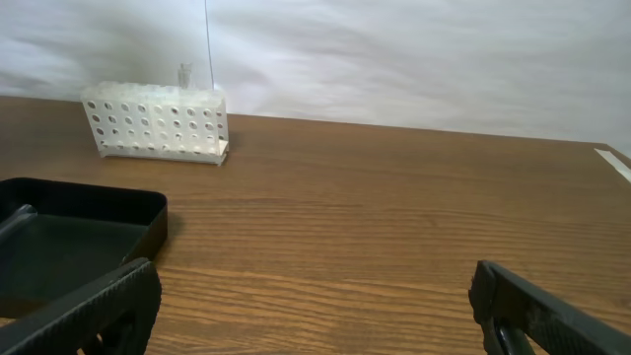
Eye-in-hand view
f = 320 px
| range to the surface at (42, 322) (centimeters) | 6.5 |
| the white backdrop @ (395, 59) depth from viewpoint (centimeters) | 56.7 |
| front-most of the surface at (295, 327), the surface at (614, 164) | surface at (295, 327) |
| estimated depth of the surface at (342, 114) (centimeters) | 62.6 |
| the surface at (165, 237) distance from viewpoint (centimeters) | 32.7 |
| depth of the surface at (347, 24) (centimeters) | 54.0 |
